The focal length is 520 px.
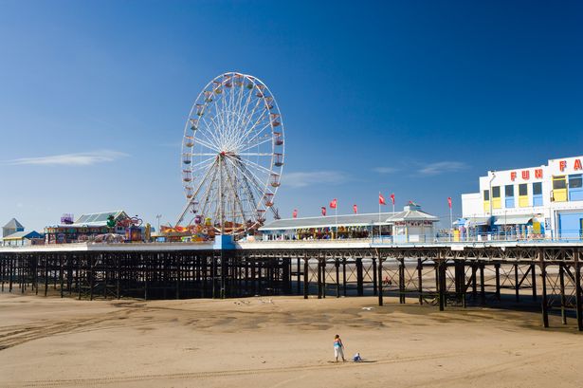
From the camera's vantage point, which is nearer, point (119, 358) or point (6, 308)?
point (119, 358)

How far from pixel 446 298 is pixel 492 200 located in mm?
9301

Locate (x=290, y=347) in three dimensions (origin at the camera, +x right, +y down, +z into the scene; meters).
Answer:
(-0.05, 8.03, 27.38)

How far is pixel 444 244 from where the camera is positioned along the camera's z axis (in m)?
39.9

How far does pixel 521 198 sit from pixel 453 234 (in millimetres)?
6490

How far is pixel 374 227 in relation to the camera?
192 ft

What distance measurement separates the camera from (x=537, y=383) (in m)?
20.0

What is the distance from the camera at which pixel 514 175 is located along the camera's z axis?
142 ft

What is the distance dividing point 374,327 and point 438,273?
1032 centimetres

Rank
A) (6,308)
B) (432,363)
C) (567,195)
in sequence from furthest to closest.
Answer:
1. (6,308)
2. (567,195)
3. (432,363)

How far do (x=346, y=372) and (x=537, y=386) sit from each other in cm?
734

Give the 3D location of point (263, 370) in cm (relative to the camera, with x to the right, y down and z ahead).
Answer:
(-123, 761, 2259)

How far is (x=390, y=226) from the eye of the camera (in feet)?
182

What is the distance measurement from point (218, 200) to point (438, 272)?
33215mm

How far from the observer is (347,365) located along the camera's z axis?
23.1 metres

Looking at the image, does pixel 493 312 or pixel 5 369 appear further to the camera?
pixel 493 312

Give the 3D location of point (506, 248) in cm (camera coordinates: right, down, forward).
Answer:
(1450, 364, 3528)

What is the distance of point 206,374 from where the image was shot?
2222 cm

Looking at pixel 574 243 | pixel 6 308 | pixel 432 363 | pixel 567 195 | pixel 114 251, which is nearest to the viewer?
pixel 432 363

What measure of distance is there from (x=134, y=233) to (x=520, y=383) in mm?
57768

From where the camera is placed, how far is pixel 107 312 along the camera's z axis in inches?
1804

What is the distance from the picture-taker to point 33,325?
37812 millimetres

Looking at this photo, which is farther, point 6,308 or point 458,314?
point 6,308
